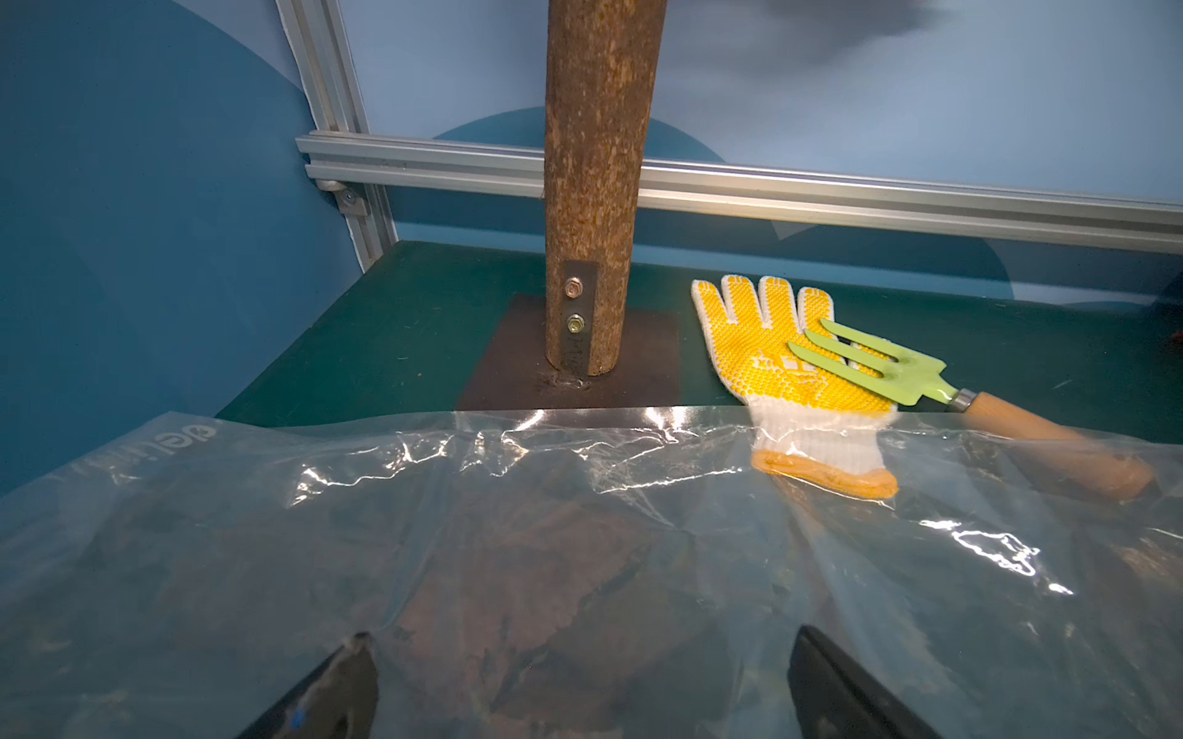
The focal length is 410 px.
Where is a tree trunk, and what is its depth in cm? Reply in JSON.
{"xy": [596, 191], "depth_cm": 20.6}
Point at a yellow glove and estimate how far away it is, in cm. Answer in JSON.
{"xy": [788, 358], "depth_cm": 28.5}
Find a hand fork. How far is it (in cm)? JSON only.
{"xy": [896, 372], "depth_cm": 27.5}
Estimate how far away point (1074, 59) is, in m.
0.312
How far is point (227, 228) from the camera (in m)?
0.326
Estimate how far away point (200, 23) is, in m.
0.289
